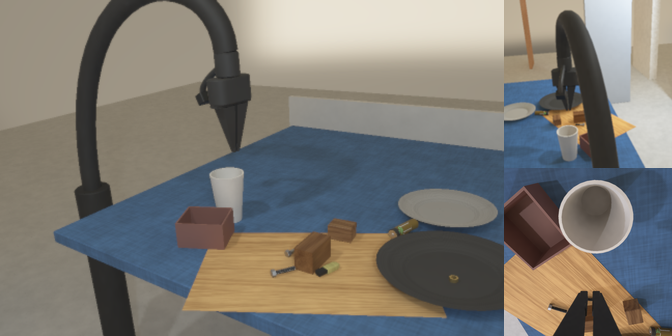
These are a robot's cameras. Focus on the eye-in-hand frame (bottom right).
Query: Camera distance of the bin at column 529, row 226 in inches?
Result: Around 10.5 inches
Query: Let me check the distance from the bolt at column 556, row 308 to the block at column 632, row 312. Use inches.
Result: Around 6.8 inches
Query: How far does the camera sit from the battery at column 663, row 331 in inches?
Result: Around 14.7 inches
Query: how far is it the bin at column 529, row 226 to the cup at column 595, row 216
Use inches.
Result: Around 4.6 inches
Query: What is the direct line distance between the battery at column 663, row 331 and the surface at column 604, row 178 in inches?
Result: Around 15.1 inches
Query: Roughly how far is the surface at column 535, row 317 from the surface at column 511, row 297 in the actual scene in inches?
Result: Around 3.1 inches
Query: From where this photo was taken, how far away is the surface at column 535, row 317 in inches?
Result: Around 15.2 inches
Query: 10 inches — is the bolt at column 556, row 308 closer than that to the camera? Answer yes or no.
Result: No
